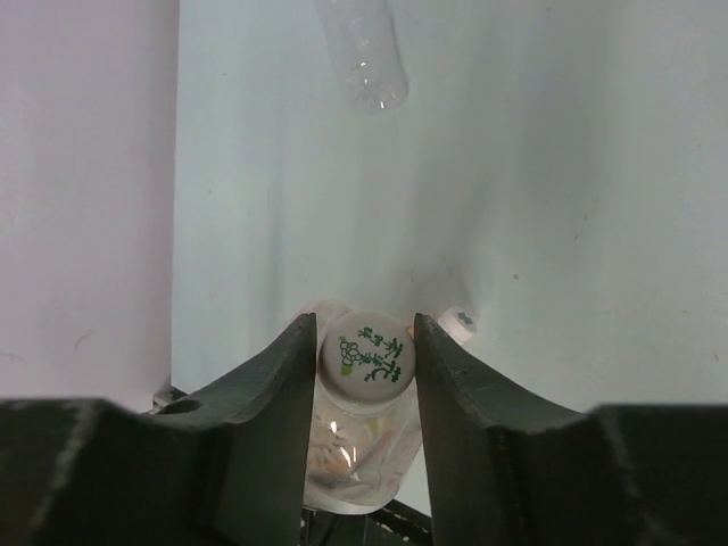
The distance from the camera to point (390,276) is 460 millimeters.
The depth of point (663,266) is 311 millimeters.
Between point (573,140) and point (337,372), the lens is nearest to point (337,372).
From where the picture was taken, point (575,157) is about 346 millimeters away.
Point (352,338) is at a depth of 134 millimeters.
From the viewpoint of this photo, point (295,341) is 118 millimeters away.
